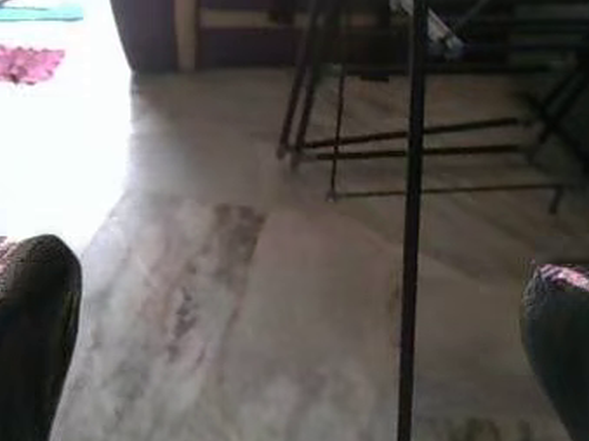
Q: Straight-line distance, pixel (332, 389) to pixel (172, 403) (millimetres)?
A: 232 mm
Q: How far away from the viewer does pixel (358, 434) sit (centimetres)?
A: 97.2 cm
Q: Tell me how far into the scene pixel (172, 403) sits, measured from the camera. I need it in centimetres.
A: 99.2 cm
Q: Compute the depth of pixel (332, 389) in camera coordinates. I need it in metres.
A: 1.034 m
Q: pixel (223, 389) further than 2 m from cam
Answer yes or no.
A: no
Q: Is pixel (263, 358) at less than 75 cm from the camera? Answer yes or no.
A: no
